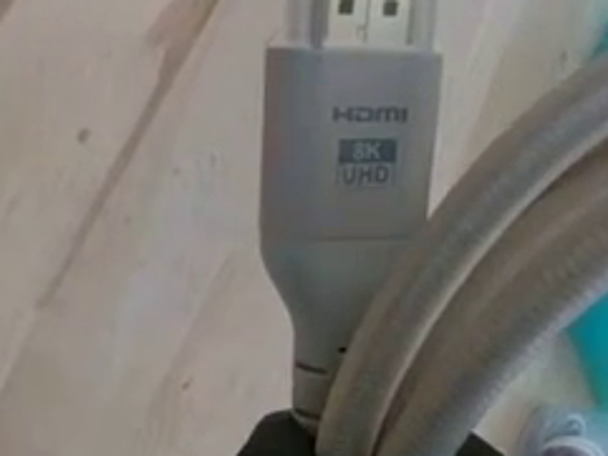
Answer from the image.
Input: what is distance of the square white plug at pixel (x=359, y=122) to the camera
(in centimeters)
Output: 9.0
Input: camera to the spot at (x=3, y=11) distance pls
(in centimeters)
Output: 18.2
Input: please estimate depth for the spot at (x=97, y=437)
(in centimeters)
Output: 21.9
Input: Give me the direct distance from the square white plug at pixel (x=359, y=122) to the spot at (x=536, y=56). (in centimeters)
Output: 33.5
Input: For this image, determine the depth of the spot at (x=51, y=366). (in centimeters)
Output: 20.4
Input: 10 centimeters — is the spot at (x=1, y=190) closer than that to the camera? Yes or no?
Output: No
